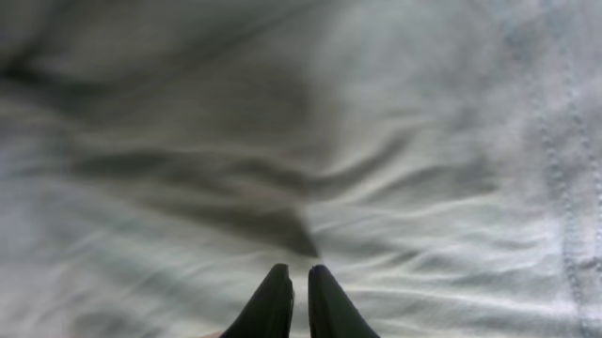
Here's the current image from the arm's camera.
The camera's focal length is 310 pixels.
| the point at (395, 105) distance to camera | 7cm |
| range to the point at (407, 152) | 7cm |
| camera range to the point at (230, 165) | 8cm |
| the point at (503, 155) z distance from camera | 7cm |
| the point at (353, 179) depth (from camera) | 8cm |
